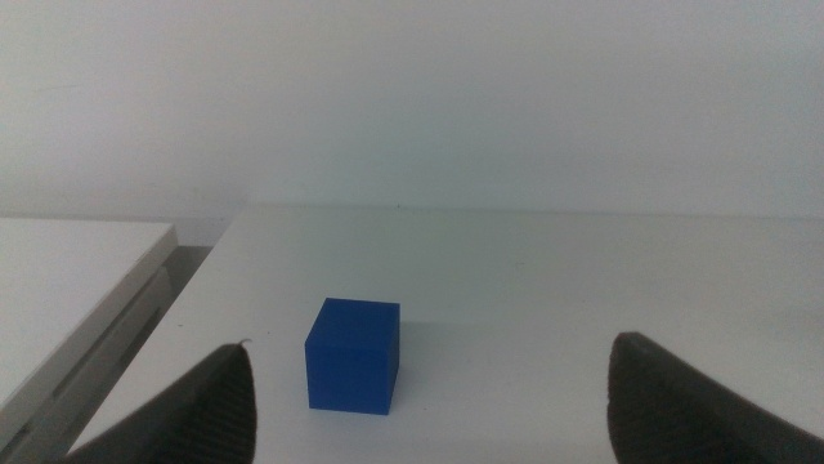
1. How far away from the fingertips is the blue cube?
233 millimeters, roughly.
